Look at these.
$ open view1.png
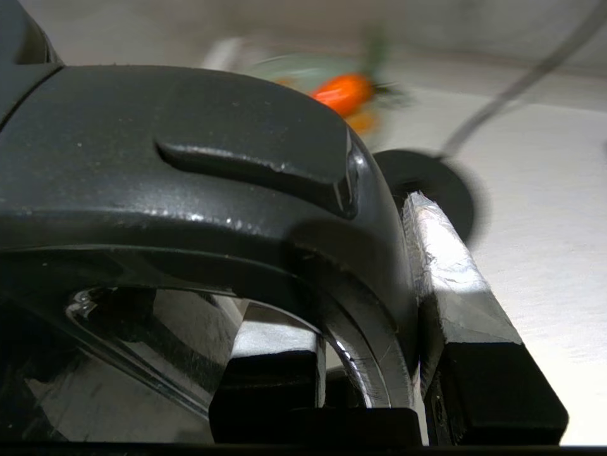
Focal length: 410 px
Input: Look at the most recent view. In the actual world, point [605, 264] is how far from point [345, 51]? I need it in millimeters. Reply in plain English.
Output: The distance of point [605, 264] from point [345, 51] is about 376 millimeters.
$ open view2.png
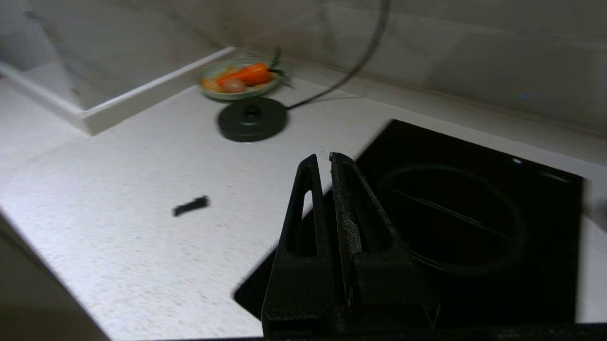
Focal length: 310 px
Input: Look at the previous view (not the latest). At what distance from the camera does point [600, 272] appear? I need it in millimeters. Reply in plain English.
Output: Relative to the camera, point [600, 272] sits at a depth of 360 millimeters.
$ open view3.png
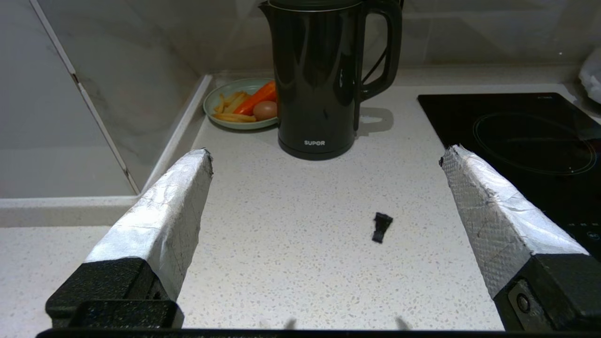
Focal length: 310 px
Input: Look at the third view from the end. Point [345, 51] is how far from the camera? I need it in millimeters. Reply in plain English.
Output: Point [345, 51] has a depth from the camera of 520 millimeters.
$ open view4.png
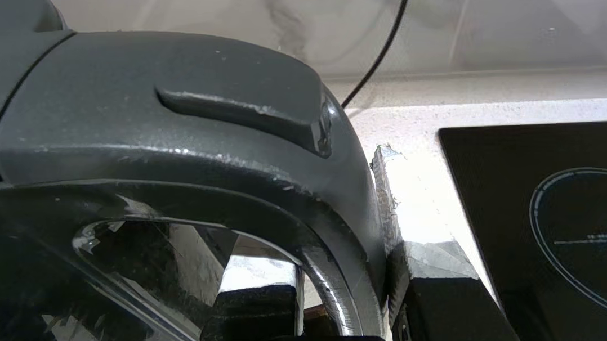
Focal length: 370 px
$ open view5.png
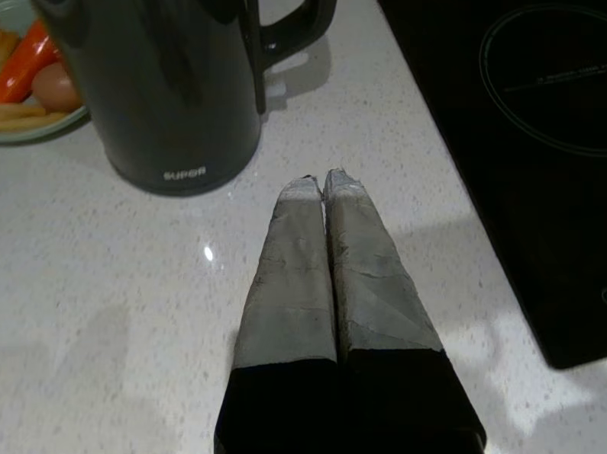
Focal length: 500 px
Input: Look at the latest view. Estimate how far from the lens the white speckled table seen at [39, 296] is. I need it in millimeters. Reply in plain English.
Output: The distance from the camera to the white speckled table seen at [39, 296] is 379 millimeters.
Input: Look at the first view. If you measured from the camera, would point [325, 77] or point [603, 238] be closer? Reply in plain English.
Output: Measured from the camera, the closer of point [325, 77] and point [603, 238] is point [603, 238].
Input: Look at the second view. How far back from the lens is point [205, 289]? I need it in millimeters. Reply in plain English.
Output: The photo places point [205, 289] at a depth of 339 millimeters.
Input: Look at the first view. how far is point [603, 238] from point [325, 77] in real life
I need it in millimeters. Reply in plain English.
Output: A straight line from point [325, 77] to point [603, 238] would be 349 millimeters long.
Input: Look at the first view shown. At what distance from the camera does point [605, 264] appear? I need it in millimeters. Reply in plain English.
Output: From where the picture was taken, point [605, 264] is about 364 millimeters away.
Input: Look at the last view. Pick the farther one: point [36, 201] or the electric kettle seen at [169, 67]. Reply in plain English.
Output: When point [36, 201] and the electric kettle seen at [169, 67] are compared by camera distance, the farther is point [36, 201].
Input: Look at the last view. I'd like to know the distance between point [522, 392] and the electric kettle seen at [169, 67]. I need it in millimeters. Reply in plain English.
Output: The 3D distance between point [522, 392] and the electric kettle seen at [169, 67] comes to 336 millimeters.
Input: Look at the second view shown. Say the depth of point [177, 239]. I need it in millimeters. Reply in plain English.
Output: The camera is separated from point [177, 239] by 390 millimeters.
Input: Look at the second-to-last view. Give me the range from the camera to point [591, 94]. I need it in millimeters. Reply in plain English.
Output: In camera coordinates, point [591, 94] has a depth of 505 millimeters.
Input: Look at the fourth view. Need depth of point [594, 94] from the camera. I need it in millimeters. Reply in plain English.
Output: In camera coordinates, point [594, 94] has a depth of 505 millimeters.
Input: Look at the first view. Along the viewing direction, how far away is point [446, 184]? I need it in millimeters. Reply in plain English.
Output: The distance from the camera to point [446, 184] is 421 millimeters.
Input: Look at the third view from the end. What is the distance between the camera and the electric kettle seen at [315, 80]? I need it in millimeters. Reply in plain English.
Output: Seen from the camera, the electric kettle seen at [315, 80] lies at a depth of 440 millimeters.
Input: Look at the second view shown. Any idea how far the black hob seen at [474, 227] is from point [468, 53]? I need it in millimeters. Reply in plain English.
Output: The real-world distance between the black hob seen at [474, 227] and point [468, 53] is approximately 313 millimeters.
